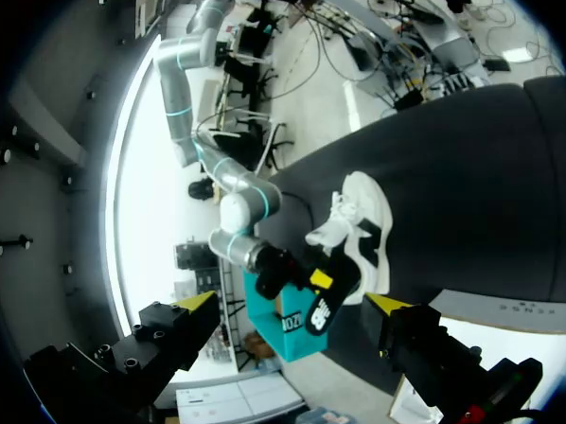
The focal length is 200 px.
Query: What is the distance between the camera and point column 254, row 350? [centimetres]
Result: approx. 275.5 centimetres
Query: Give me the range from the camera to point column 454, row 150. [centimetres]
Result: approx. 24.4 centimetres
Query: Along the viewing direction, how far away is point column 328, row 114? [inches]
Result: approx. 67.1 inches
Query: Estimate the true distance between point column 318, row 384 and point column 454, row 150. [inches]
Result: approx. 106.1 inches
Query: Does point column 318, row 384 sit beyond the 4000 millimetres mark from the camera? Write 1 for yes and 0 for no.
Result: 0
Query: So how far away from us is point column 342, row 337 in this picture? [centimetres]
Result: approx. 49.8 centimetres
